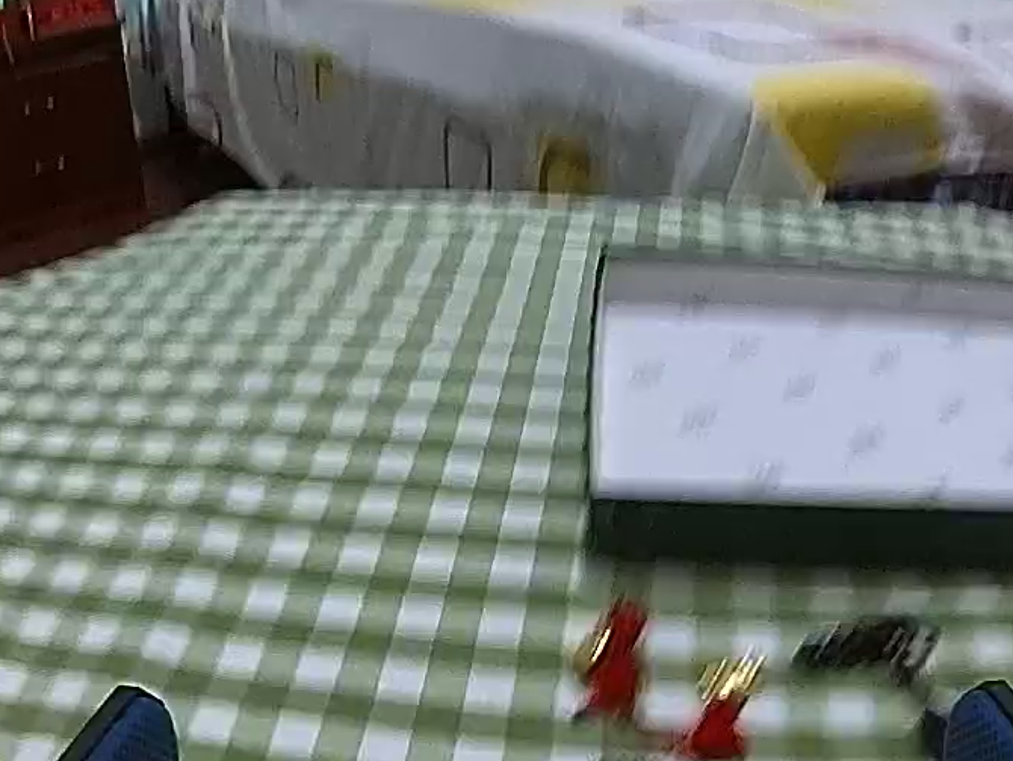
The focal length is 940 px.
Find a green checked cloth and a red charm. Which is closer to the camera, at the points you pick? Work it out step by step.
Green checked cloth: pixel (263, 459), depth ≈ 38.7 cm
Red charm: pixel (608, 663), depth ≈ 28.4 cm
Comparison: 28.4 < 38.7
Closer to the camera: red charm
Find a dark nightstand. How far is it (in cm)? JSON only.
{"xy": [37, 117], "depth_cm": 177.6}
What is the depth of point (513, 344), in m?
0.468
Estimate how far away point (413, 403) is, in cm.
42.5
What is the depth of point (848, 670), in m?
0.293
